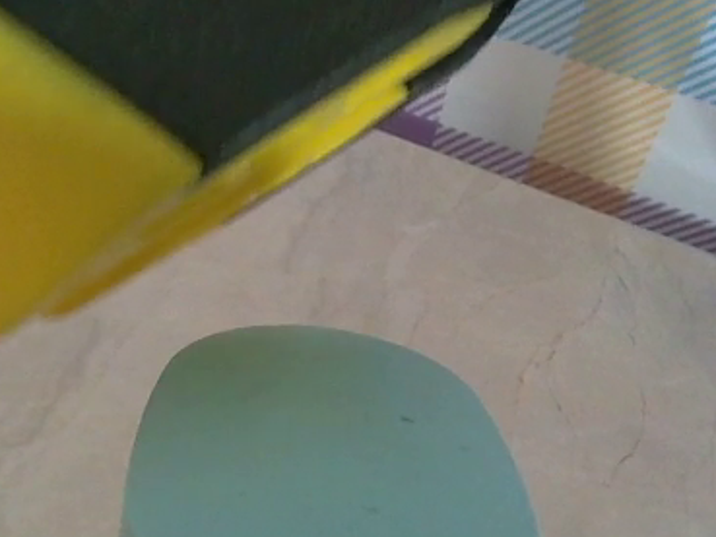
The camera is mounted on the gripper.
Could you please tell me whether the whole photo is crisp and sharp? No, the picture is rather soft, and parts of it look blurry.
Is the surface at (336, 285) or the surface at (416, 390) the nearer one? the surface at (416, 390)
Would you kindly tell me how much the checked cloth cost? I'm sorry, but the cloth's price can't be told from a photo.
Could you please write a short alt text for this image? Close-up of a yellow and black object and a rounded pale blue-green shape over a beige marbled surface, with a checked cloth in the corner.
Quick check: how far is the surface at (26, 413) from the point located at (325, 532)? roughly 32.5 centimetres
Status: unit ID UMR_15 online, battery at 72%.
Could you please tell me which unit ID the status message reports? The unit ID is UMR_15.
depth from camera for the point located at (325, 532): roughly 6.4 centimetres
